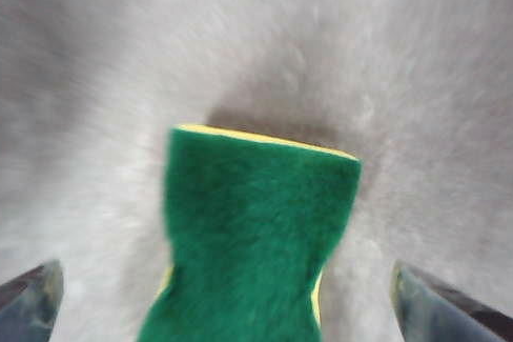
the sponge @ (259, 204) relative to gripper = Right by 0.010 m / up by 0.008 m / forward by 0.030 m
